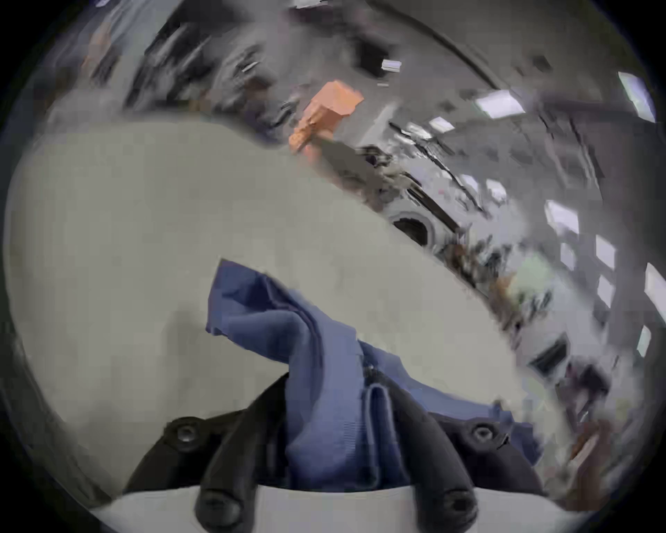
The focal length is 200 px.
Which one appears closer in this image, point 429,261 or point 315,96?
point 429,261

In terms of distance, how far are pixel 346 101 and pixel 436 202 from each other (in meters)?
5.701

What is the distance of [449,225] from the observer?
137.4 cm

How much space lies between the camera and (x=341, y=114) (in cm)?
494.3

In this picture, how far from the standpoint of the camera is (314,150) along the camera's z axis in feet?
4.635

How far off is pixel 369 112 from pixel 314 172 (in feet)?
18.850

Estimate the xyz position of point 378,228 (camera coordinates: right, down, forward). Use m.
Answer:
(0.179, -0.154, 0.758)

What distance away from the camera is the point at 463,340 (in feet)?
1.467

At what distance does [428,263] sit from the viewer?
805mm

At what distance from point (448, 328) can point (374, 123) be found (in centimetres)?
636.7

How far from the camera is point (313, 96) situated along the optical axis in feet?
14.887

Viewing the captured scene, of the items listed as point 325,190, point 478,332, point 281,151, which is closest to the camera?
point 478,332

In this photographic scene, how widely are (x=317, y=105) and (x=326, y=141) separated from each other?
5.362 meters

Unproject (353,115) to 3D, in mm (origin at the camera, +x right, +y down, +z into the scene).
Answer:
(591, -4536, 4771)

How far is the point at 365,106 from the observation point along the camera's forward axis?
4.577 m

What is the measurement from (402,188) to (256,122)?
3.574 meters

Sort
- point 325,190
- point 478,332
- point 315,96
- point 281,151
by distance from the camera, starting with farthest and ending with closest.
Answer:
1. point 315,96
2. point 281,151
3. point 325,190
4. point 478,332

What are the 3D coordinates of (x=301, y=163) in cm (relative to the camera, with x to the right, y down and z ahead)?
(-16.1, -52.1, 90.6)

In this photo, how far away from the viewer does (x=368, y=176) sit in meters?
1.407

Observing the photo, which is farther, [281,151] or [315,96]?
[315,96]

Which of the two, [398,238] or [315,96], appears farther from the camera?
[315,96]

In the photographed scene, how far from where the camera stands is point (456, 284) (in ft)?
2.793

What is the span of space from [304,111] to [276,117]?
2971 millimetres
